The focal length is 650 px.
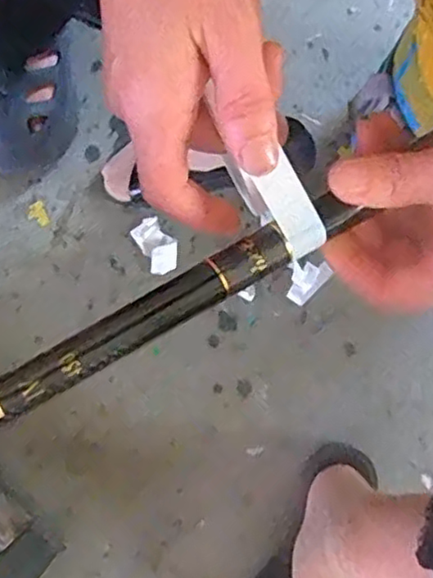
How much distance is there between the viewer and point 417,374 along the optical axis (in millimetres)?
738

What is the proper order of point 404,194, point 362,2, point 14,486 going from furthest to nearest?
point 362,2 > point 14,486 > point 404,194

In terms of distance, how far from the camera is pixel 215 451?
0.716m

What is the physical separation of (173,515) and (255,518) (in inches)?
3.38

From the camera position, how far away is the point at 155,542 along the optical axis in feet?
2.285

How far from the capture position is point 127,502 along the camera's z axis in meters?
0.700

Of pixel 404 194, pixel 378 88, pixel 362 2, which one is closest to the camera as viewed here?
pixel 404 194

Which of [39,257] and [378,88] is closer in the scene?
[378,88]

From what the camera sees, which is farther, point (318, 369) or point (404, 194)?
point (318, 369)

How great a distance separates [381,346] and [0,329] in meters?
0.422

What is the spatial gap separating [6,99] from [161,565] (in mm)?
509

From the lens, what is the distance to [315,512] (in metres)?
0.618

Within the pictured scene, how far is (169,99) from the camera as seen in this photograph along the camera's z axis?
0.235m

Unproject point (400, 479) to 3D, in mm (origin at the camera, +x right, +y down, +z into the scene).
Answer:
(189, 194, 714)

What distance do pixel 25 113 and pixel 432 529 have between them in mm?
540

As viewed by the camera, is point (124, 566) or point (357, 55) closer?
point (124, 566)

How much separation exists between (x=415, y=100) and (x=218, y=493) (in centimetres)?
43.6

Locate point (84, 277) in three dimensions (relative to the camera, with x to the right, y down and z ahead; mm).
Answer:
(-150, -14, 734)

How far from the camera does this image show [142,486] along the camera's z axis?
0.704m

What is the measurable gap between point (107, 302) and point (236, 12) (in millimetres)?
528

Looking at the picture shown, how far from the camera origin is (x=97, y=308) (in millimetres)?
724

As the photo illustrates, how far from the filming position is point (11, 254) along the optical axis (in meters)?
0.735

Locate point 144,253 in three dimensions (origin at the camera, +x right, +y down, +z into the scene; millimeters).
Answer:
(-82, -41, 734)
